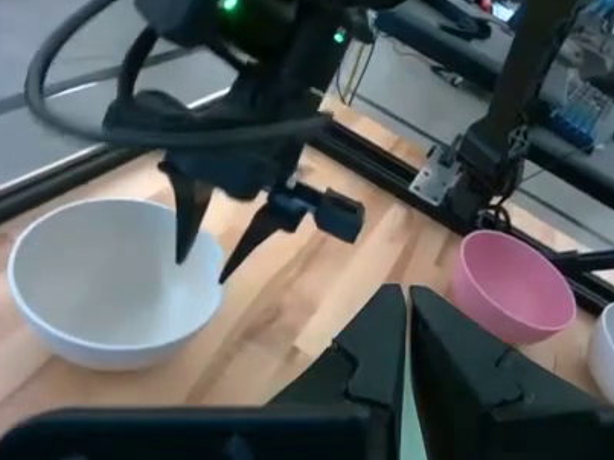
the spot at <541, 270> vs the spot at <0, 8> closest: the spot at <541, 270>
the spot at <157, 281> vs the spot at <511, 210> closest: the spot at <157, 281>
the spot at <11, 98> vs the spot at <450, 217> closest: the spot at <450, 217>
